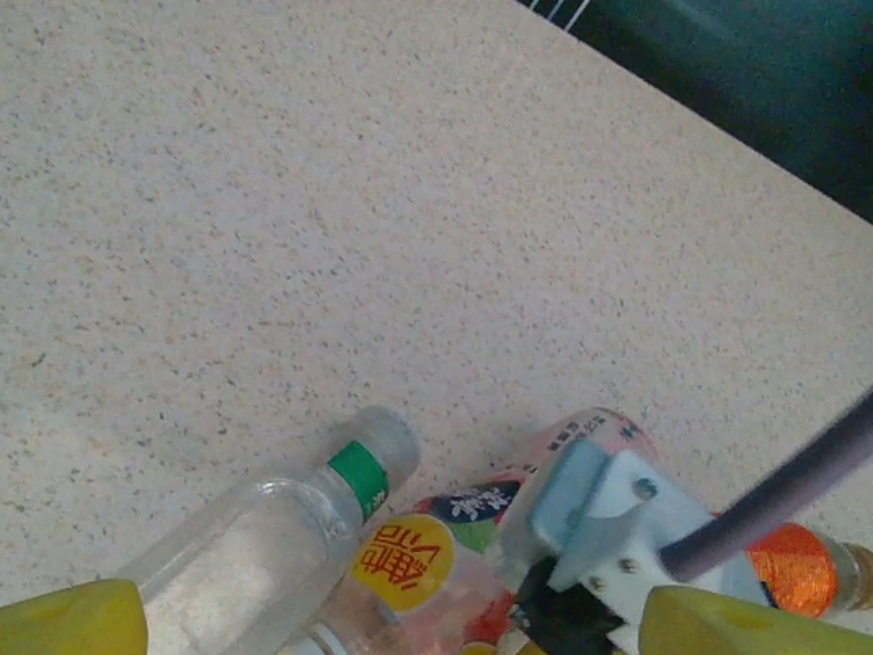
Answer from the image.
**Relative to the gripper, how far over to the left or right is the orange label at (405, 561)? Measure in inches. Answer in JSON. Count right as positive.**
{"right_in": 0.2}

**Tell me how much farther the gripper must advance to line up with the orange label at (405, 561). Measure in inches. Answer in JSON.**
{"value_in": 4.7}

